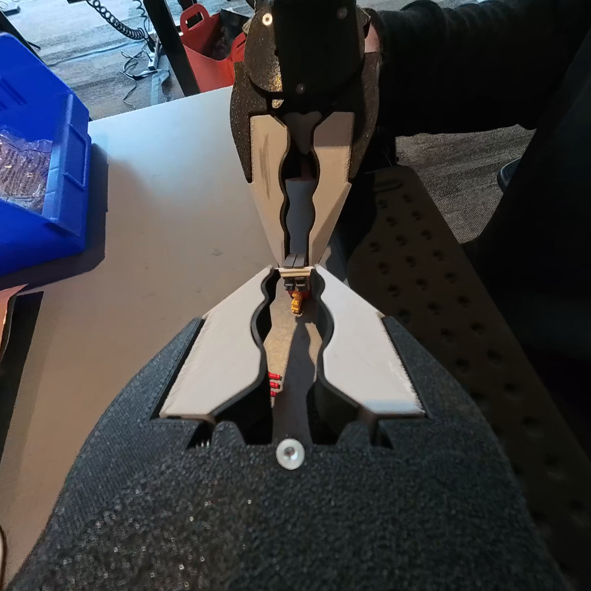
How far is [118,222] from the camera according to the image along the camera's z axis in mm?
279

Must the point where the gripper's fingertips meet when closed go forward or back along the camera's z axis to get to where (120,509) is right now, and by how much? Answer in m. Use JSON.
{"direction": "back", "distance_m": 0.108}

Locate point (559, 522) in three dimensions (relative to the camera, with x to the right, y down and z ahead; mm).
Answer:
(147, 126, 138)

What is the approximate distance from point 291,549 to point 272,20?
0.755 ft

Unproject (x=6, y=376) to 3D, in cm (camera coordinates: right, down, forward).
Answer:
(-26.1, 7.3, 22.4)

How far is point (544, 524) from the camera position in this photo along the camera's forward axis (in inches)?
5.43

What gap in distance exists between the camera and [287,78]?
15.0 centimetres

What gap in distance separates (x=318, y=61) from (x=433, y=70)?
15.6cm

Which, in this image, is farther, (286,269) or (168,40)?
(168,40)

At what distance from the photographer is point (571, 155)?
0.615ft

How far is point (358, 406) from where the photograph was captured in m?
0.064

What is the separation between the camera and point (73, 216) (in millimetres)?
239

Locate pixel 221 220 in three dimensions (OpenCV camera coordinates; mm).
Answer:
(-79, -80, 266)

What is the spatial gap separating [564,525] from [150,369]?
0.748 feet

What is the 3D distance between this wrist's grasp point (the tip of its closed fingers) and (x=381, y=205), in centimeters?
13.2

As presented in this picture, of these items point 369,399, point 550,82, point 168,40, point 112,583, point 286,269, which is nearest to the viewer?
point 112,583

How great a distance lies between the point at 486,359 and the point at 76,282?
1.220ft

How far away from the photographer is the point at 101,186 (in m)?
0.303

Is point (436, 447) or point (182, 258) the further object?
point (182, 258)

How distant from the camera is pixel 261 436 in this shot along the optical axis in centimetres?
18.6

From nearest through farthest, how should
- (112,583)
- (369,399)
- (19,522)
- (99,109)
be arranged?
(112,583), (369,399), (19,522), (99,109)

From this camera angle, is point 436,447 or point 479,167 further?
point 479,167

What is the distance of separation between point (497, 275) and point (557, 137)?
4.69 inches

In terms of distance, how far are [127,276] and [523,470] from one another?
34.5cm

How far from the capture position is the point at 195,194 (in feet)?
0.930

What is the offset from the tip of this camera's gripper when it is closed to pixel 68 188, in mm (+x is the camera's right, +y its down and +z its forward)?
(-223, -89, 92)

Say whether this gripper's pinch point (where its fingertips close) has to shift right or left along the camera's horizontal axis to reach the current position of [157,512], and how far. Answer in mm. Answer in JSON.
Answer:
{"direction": "left", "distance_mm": 24}
